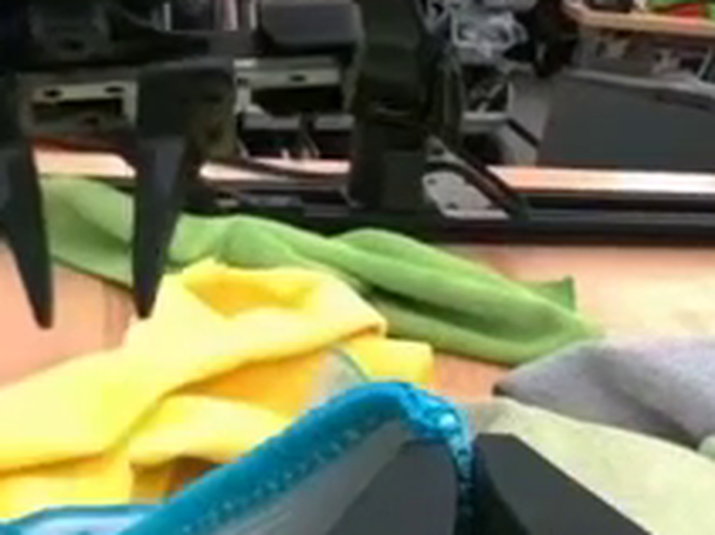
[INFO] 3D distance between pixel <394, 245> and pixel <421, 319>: 0.084 m
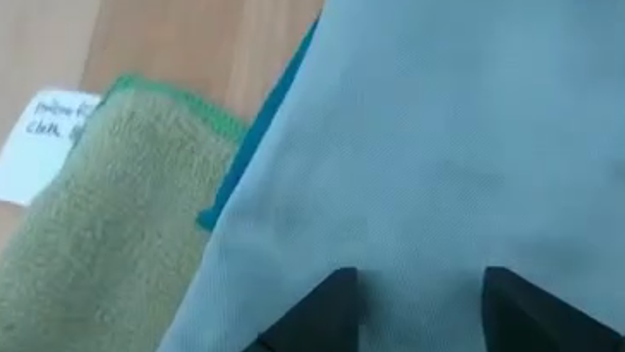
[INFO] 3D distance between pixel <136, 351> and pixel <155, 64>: 0.077 m
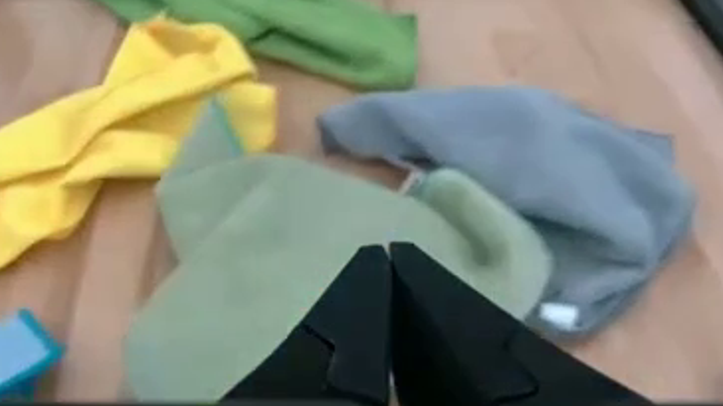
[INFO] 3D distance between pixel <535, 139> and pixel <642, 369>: 0.156 m
